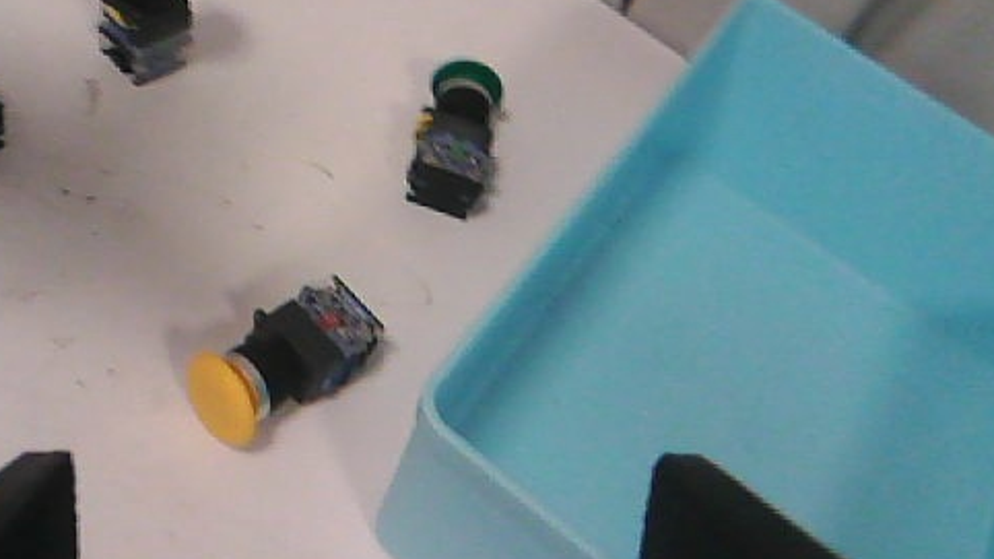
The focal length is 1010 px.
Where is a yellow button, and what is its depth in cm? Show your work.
Position in the image: (223, 397)
Edges: (190, 365), (254, 429)
Apparent size = √((254 − 190)² + (429 − 365)²) = 91 px
Physical size ≈ 3.6 cm
Distance from the camera = focal length × physical size / apparent size = 1010 × 3.6 / 91 = 40.0 cm
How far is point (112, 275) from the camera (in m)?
0.437
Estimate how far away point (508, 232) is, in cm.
51.5
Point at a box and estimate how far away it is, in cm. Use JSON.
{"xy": [786, 285], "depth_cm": 53.2}
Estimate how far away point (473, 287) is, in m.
0.488
